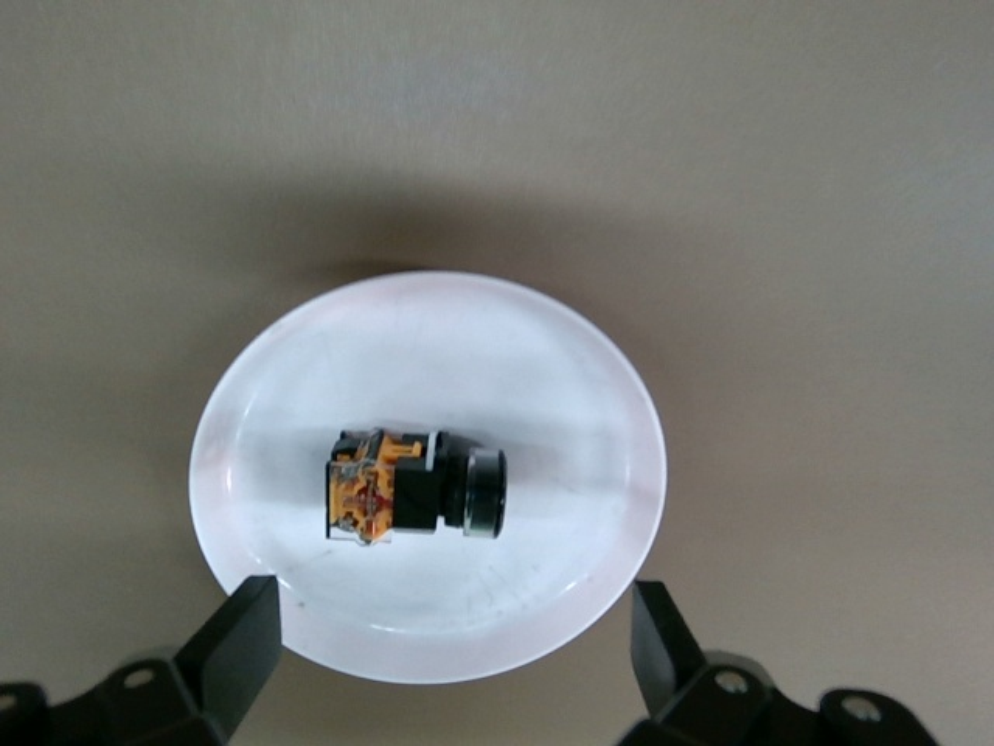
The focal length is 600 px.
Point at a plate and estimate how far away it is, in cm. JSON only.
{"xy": [482, 358], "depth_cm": 23.5}
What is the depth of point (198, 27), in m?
0.189
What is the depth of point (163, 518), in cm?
24.6
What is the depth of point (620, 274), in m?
0.233
